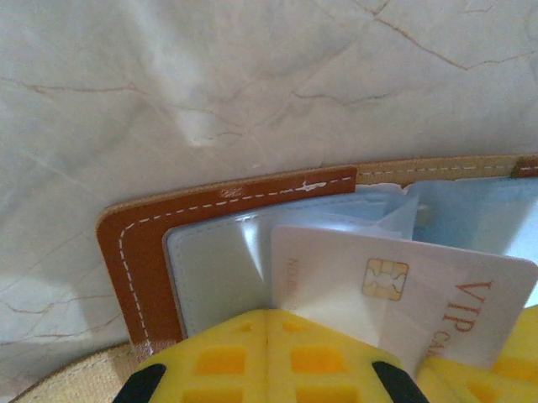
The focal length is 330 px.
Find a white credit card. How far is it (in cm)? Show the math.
Pixel: (417, 300)
Endpoints: (273, 284), (513, 324)
Apparent size = √((513 - 273)² + (324 - 284)²) = 243 px
Actual size ≈ 5.3 cm
Distance = focal length × actual size / apparent size = 330 × 5.3 / 243 = 7.2 cm
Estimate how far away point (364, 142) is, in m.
0.08
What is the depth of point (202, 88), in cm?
6.0
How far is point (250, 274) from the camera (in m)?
0.08
